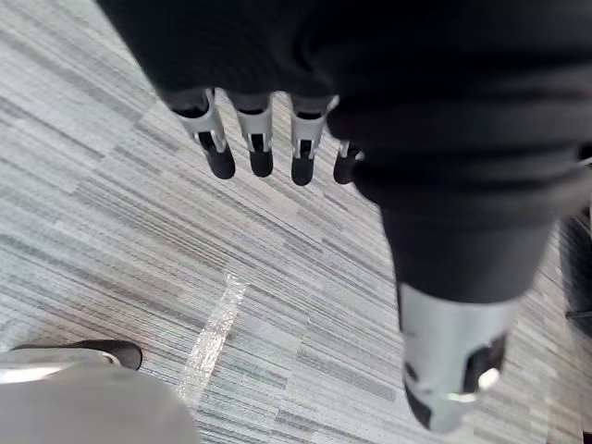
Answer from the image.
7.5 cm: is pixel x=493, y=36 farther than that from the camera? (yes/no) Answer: No
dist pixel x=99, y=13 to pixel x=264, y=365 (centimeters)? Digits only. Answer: 85.0
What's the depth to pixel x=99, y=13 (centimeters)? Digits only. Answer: 61.2
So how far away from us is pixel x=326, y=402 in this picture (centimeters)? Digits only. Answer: 63.1
